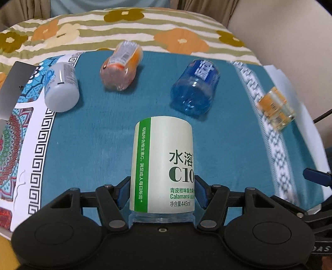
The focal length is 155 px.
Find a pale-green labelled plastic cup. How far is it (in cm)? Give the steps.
Pixel: (163, 166)
Endpoints: (131, 170), (194, 170)
Span in pixels = 194 - 131 = 63 px
Actual span: about 5.3 cm
Distance = focal length * actual span / span in pixels = 155 * 5.3 / 63 = 13.0 cm
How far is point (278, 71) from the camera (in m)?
0.343
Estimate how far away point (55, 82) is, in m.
0.175
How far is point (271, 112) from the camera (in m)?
0.257
